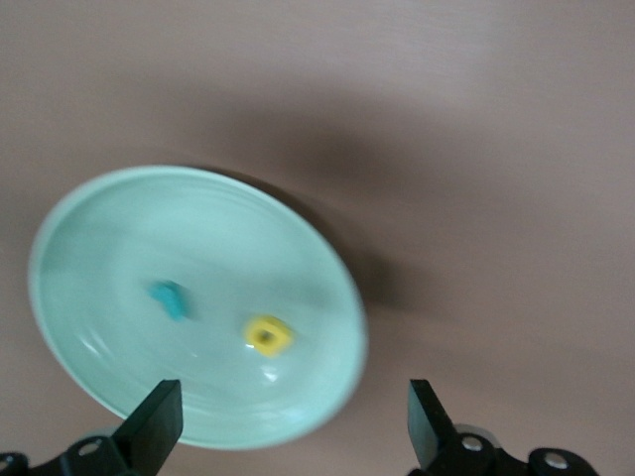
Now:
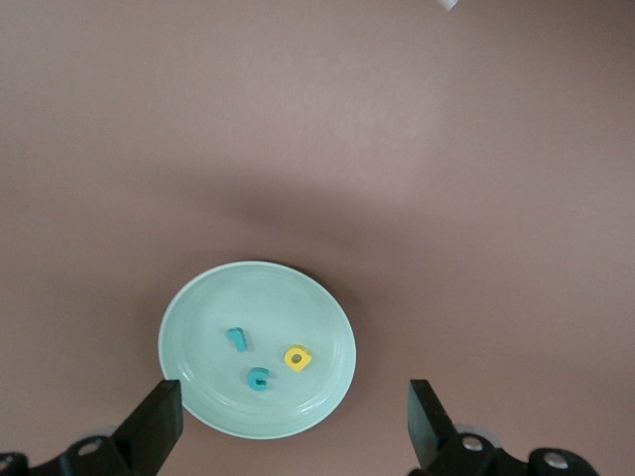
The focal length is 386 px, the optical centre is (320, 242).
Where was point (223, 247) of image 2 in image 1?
[140, 142]
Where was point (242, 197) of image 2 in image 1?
[167, 44]
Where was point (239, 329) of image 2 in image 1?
[172, 285]
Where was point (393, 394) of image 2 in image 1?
hidden
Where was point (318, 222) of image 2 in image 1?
[312, 103]
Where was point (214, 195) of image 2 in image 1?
[115, 37]
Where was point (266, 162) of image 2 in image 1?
out of view
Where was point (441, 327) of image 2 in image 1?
[512, 308]
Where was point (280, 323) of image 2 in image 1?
[240, 281]
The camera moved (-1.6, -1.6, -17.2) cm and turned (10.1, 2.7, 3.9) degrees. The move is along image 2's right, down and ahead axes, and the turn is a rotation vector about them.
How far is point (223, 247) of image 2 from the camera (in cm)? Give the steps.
Match in image 1: (140, 142)
Lens distortion: small
Without the rotation = (140, 142) rotated by (-10.1, -2.7, -3.9) degrees = (118, 224)
Shift in x = 118 - 223 = -105 px
Pixels from centre = 118 - 320 = -202 px
Depth = (focal length * move right - pixels from centre * move ahead) / shift = (386 * (-1.6) - (-202) * (-17.2)) / (-105) = (-617.6 - 3474.4) / (-105) = -4092 / (-105) = 39.0 cm
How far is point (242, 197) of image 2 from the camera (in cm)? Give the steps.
Match in image 1: (167, 44)
Lens distortion: small
Without the rotation = (167, 44) rotated by (-10.1, -2.7, -3.9) degrees = (146, 131)
Shift in x = 146 - 242 = -96 px
Pixels from centre = 146 - 320 = -174 px
Depth = (focal length * move right - pixels from centre * move ahead) / shift = (386 * (-1.6) - (-174) * (-17.2)) / (-96) = (-617.6 - 2992.8) / (-96) = -3610.4 / (-96) = 37.6 cm
